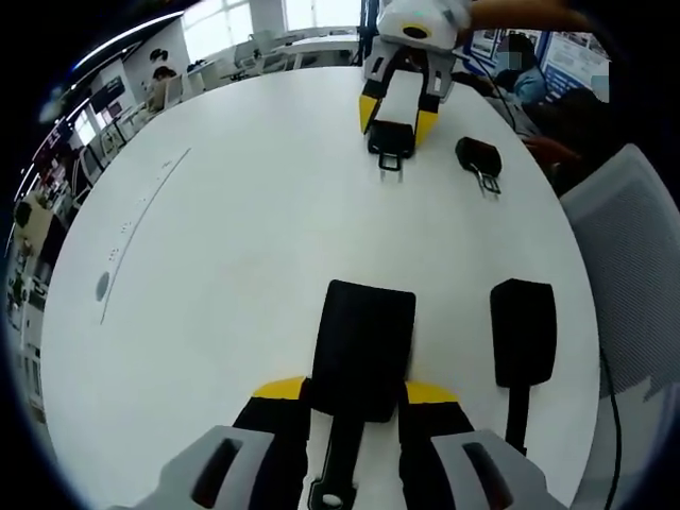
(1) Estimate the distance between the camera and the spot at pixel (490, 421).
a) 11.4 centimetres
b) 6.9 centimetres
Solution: a
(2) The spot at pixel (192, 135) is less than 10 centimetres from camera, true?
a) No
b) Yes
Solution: a
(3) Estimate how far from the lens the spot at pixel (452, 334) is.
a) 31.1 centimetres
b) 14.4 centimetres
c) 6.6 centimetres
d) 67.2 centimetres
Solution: b
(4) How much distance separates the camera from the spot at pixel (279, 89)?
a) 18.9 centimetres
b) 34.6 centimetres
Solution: b
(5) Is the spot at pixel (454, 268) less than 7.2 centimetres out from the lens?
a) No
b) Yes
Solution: a
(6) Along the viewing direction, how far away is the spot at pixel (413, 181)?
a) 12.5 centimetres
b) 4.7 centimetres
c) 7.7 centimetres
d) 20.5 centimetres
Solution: d
